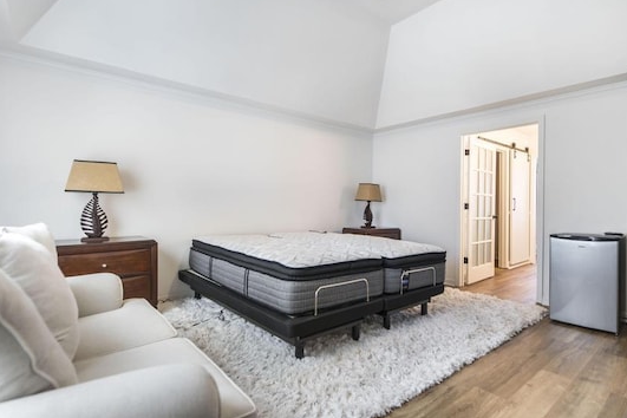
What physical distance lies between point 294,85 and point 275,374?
309cm

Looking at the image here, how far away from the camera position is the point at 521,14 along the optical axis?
2.93 metres

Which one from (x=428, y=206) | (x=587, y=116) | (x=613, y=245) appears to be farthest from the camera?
(x=428, y=206)

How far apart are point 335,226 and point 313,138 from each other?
1.31m

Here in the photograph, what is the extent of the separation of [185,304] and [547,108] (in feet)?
13.9

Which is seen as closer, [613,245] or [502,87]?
[613,245]

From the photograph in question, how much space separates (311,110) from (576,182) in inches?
120

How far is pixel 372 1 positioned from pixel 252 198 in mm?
2509

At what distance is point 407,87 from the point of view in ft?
14.0

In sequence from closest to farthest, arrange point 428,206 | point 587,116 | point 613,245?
point 613,245 → point 587,116 → point 428,206

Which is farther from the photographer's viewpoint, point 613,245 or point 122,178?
point 122,178

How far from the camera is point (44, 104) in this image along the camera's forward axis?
3.08m

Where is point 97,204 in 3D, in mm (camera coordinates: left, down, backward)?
(1856, -38, -3085)

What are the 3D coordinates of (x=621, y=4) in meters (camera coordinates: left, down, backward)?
(-2.38, -1.58, -2.48)

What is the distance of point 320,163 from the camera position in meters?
4.84

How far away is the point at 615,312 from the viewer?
2689mm

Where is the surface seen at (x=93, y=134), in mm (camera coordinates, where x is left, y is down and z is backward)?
(2016, -695, -3283)

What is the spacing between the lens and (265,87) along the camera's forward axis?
3866 millimetres

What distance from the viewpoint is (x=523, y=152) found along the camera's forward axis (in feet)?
18.9

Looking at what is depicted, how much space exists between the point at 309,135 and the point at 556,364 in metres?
3.63

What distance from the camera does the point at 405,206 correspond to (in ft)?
16.2

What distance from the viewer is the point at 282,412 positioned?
1722 millimetres

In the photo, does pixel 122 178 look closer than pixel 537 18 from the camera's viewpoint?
No
